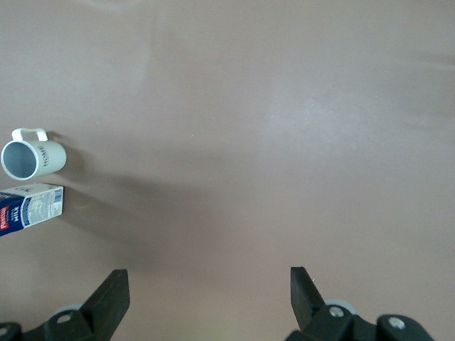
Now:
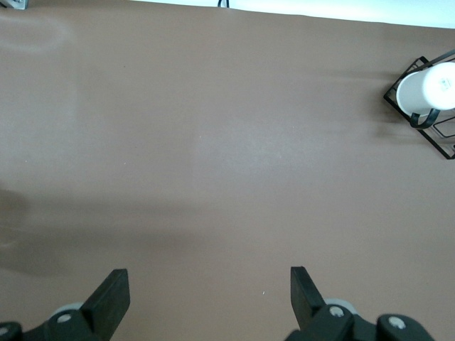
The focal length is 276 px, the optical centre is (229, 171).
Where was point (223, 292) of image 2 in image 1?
[274, 272]
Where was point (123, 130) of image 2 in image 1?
[193, 101]
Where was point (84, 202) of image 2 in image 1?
[149, 169]
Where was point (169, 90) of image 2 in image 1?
[245, 63]
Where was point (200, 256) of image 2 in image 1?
[256, 236]
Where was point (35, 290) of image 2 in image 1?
[101, 244]
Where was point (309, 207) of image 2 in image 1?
[376, 203]
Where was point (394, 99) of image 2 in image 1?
out of view
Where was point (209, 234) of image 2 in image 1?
[268, 216]
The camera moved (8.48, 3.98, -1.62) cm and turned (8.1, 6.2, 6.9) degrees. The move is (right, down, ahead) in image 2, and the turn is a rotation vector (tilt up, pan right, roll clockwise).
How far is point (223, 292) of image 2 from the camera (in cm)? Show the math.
Match in image 1: (274, 272)
Lens distortion: small
Corrected for the turn = (274, 272) rotated by (-8.1, -6.2, -6.9) degrees = (260, 312)
Parallax in x = 260 − 223 = 37 px
Pixels from centre = 260 − 229 = 31 px
Depth = (focal length × move right − pixels from centre × move ahead) ÷ parallax = (276 × 8.48 − 31 × (-1.62)) ÷ 37 = (2340.48 − (-50.22)) ÷ 37 = 2390.7 ÷ 37 = 64.6 cm
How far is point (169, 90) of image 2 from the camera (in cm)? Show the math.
Match in image 1: (245, 63)
Lens distortion: small
Corrected for the turn = (245, 63) rotated by (-8.1, -6.2, -6.9) degrees = (205, 106)
Parallax in x = 205 − 169 = 36 px
Pixels from centre = 205 − 229 = -24 px
Depth = (focal length × move right − pixels from centre × move ahead) ÷ parallax = (276 × 8.48 − (-24) × (-1.62)) ÷ 36 = (2340.48 − 38.88) ÷ 36 = 2301.6 ÷ 36 = 63.9 cm
